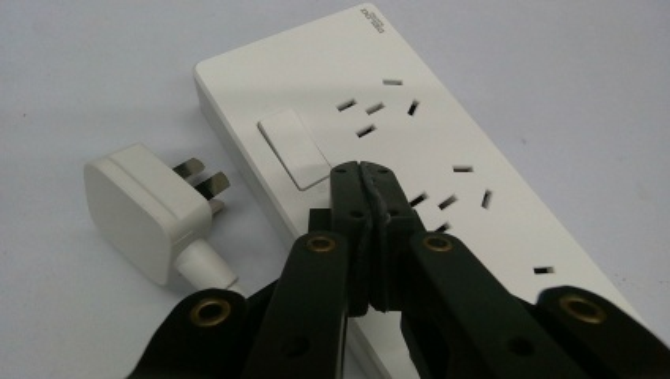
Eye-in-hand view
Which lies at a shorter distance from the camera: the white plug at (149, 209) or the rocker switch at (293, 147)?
white plug
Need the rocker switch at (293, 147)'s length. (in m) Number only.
0.029
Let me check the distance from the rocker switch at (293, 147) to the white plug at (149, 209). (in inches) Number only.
1.9
